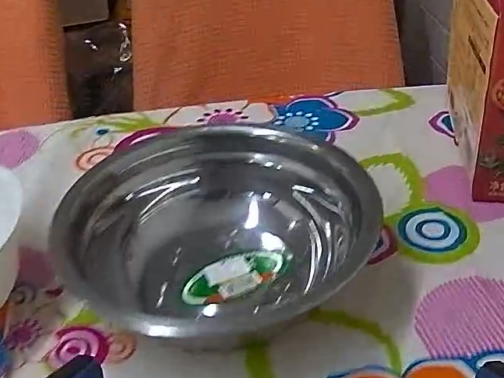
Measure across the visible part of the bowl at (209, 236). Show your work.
Real size ≈ 14.0 cm
Opposite edges: (50, 236), (378, 236)
Size in pixels = 378 - 50 = 328 px
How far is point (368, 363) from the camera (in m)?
0.24
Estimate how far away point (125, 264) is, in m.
0.26
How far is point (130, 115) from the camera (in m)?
0.41
